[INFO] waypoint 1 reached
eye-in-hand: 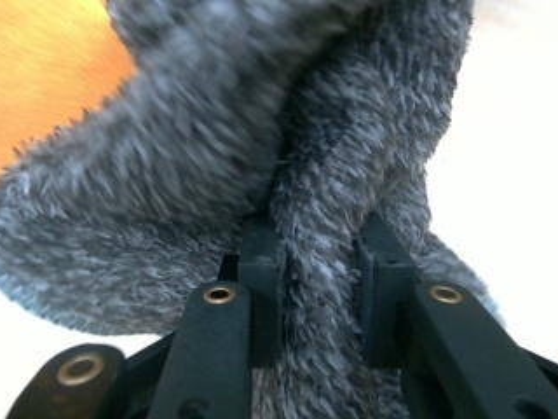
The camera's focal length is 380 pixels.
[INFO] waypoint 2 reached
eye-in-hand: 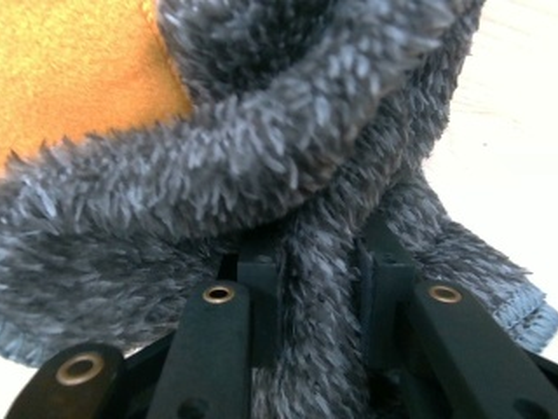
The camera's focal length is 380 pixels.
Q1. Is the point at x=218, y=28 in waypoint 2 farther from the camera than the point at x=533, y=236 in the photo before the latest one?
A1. No.

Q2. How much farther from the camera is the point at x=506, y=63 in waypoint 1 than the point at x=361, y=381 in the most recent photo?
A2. 4.1 in.

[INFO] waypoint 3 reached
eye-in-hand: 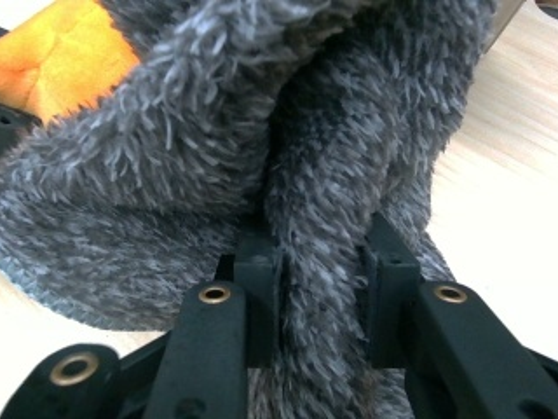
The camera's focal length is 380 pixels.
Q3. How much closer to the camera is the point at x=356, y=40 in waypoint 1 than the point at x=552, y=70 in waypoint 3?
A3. 7.1 in.

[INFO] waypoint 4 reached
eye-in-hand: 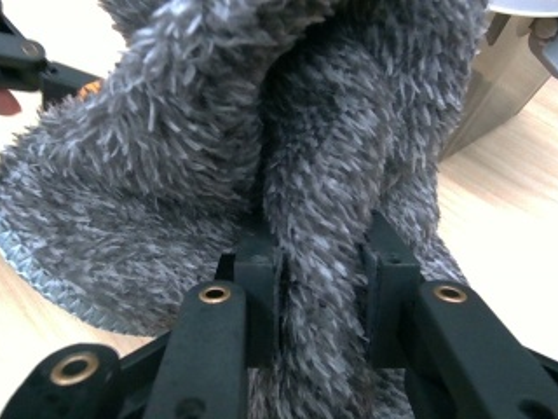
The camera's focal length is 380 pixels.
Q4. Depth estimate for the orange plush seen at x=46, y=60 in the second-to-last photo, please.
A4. 3.9 in.

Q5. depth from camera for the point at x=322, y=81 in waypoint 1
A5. 3.3 in.

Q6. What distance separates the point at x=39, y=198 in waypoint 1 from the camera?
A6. 3.4 in.

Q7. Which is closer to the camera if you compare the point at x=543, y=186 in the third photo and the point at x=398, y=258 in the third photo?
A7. The point at x=398, y=258 in the third photo.

